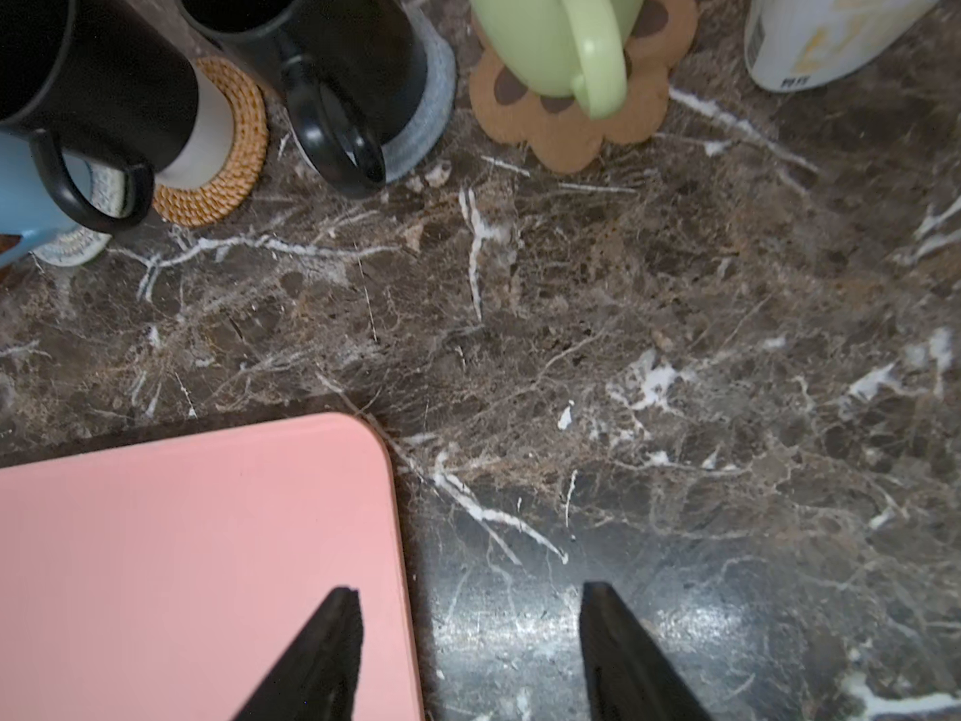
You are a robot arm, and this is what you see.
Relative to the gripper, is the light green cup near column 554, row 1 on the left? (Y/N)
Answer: N
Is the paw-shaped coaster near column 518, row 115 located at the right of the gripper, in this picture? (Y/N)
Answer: Y
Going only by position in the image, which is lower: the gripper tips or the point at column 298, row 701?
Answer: In the image, the point at column 298, row 701 appears lower than the gripper tips.
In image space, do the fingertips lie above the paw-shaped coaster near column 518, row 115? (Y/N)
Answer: N.
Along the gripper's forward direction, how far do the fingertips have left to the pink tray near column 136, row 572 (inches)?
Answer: 6.0 in.
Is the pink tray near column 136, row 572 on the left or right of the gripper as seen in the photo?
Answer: Hmm, left.
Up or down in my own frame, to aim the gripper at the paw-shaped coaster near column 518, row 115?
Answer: Shift up.
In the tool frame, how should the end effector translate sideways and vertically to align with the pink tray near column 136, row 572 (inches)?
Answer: The alignment correction needed for the pink tray near column 136, row 572 in the gripper's frame is 8.8 in to the left and 6.9 in down.
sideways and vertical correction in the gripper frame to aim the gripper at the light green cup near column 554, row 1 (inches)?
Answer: Go 1.2 in to the right and 4.7 in up.
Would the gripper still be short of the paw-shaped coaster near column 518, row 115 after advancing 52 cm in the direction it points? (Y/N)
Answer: N
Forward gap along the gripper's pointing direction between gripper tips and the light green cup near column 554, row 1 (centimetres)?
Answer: 13.1 cm in the pointing direction.
